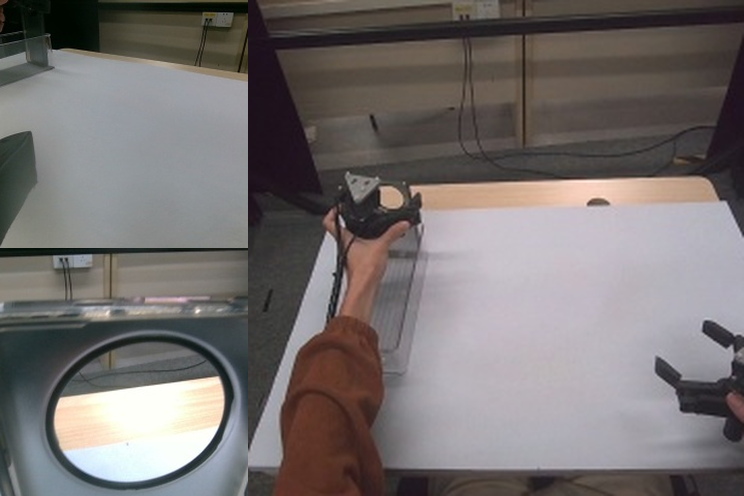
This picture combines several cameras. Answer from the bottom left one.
Query: How far does the translucent grey phone case at (145, 413) sit from the spot at pixel (231, 434) in centimeters?
Result: 21.8 centimeters.
Query: In this picture, how far from the camera is the translucent grey phone case at (145, 413) in centimeters?
Result: 28.7 centimeters.
Query: what is distance of the spot at pixel (231, 434) to the camera
Give it in centimeters.
Result: 7.1 centimeters.
Query: Would you say the spot at pixel (218, 466) or the spot at pixel (98, 270) is farther from the camera?
Result: The spot at pixel (98, 270).
Query: The spot at pixel (72, 413) farther than the spot at pixel (132, 454) by in centimeters?
Result: 6.3 centimeters.
